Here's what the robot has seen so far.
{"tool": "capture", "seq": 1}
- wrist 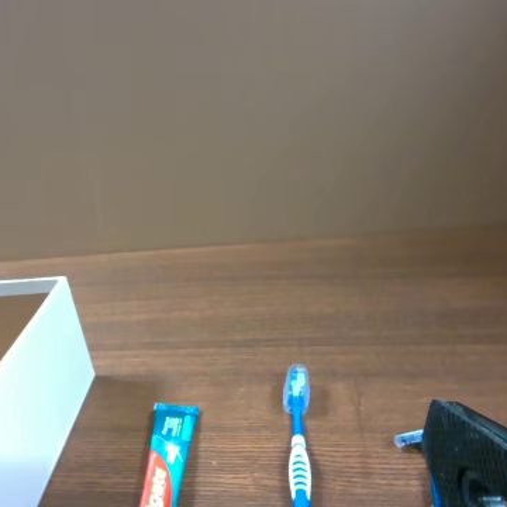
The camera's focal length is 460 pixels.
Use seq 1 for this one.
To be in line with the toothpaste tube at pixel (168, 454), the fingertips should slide 3.3 centimeters to the left.
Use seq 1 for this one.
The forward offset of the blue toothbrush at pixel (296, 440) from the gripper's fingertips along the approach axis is 15.5 centimeters.
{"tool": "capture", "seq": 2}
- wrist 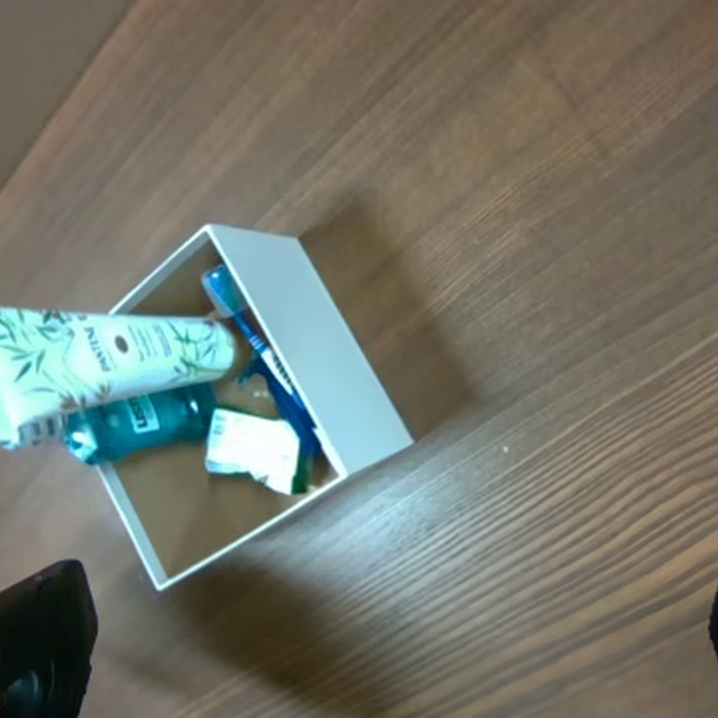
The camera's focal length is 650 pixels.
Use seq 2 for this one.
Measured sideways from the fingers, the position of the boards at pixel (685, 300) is 16.3 centimeters to the right.
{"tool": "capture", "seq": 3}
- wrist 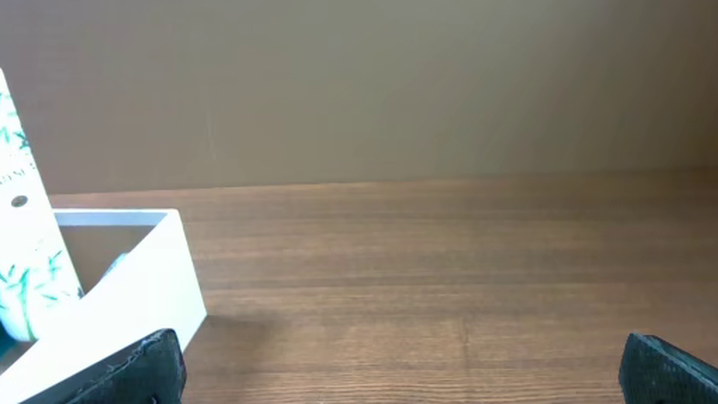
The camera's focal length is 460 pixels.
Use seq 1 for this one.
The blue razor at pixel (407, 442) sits 26.1 centimeters from the gripper's fingertips.
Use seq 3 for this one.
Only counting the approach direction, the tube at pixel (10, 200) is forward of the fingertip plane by 19.2 centimeters.
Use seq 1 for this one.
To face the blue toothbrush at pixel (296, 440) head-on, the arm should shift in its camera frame down.
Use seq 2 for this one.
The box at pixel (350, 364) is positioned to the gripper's left.
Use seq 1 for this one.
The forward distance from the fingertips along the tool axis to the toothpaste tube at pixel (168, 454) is 14.5 centimeters.
